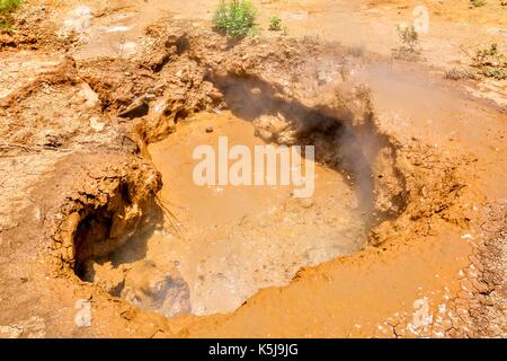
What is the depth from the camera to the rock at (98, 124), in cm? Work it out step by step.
Edges: (89, 119), (104, 128)
Actual size across the view ≈ 23.5 cm
Size in pixels = √((104 - 89)² + (128 - 119)²) = 17 px
Focal length ≈ 420 px
Depth = focal length × actual size / size in pixels = 420 × 23.5 / 17 = 580.6 cm
